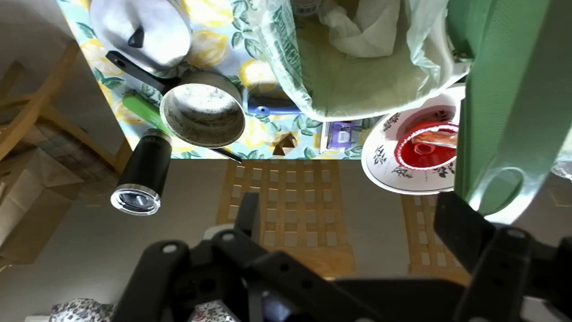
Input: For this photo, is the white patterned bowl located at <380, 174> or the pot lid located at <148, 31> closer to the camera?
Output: the pot lid
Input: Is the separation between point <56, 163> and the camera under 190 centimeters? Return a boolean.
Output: true
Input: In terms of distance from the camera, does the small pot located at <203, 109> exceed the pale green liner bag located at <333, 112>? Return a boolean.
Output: true
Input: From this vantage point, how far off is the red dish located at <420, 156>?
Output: 74.2 centimeters
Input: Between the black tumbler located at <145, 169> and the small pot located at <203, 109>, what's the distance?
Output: 17.0 centimeters
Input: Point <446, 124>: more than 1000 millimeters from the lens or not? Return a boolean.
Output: false
